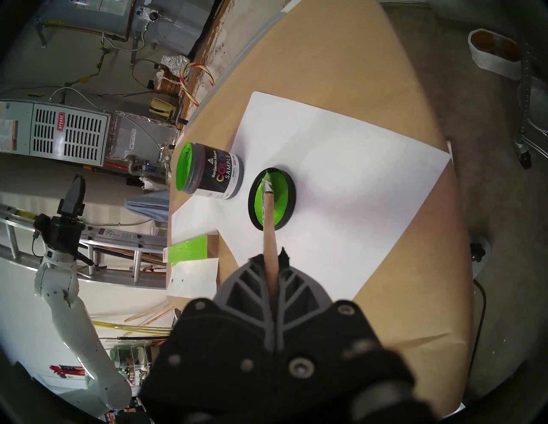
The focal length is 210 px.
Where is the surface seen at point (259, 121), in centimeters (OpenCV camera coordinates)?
(-1.7, -11.8, 28.6)

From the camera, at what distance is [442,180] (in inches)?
4.67

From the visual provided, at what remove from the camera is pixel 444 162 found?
118 mm

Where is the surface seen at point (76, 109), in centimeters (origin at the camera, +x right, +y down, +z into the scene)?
(-116.7, -57.6, 99.9)

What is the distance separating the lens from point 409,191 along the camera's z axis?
0.134 metres

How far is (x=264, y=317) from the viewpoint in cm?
7.5

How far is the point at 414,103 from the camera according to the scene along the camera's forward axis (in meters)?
0.136

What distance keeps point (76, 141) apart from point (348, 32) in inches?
62.96

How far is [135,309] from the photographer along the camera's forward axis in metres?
2.101

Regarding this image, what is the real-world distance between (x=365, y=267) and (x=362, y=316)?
0.300ft

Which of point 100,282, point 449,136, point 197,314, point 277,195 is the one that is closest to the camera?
point 197,314

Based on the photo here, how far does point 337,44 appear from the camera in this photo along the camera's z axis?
0.634ft

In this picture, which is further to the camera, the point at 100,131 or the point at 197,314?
the point at 100,131

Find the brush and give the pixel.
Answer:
(269, 216)

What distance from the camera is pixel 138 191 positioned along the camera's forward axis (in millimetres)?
1710

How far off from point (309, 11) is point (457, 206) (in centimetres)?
28.6

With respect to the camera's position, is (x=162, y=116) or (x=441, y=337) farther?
(x=162, y=116)

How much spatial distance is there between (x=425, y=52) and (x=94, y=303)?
315.2cm
